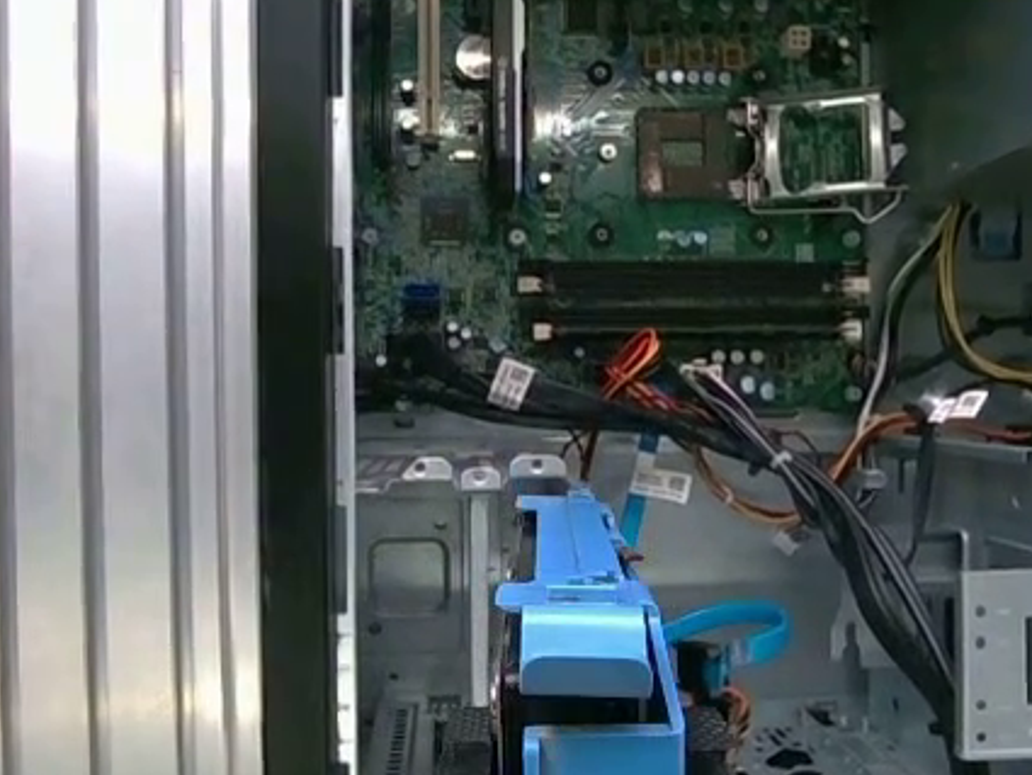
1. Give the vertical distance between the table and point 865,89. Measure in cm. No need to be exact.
4
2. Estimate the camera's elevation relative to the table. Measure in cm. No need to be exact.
45
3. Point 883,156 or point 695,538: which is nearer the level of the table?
point 695,538
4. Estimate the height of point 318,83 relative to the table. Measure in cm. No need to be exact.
17
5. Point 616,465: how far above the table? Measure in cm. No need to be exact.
4
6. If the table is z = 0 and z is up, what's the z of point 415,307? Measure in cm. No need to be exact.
2
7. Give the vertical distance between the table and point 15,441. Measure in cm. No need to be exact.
0
